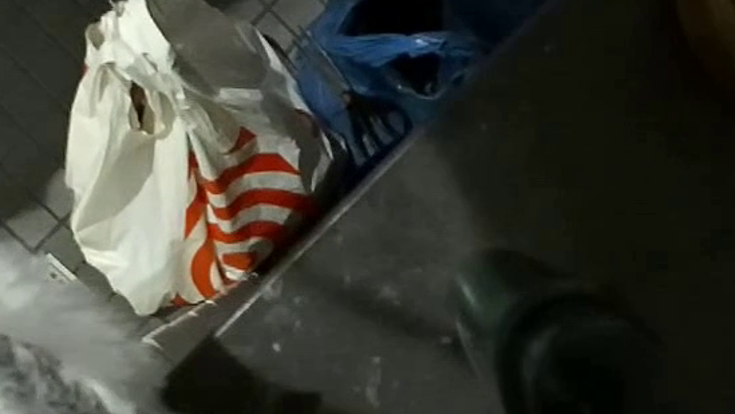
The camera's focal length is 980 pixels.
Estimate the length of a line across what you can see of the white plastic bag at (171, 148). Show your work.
Physical span ≈ 30.0 cm
Edges: (76, 239), (274, 50)
Apparent span = sqrt((274 - 76)^2 + (239 - 50)^2) = 274 px
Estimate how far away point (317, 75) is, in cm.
111.9
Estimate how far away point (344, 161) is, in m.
1.158
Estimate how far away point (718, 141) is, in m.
0.272
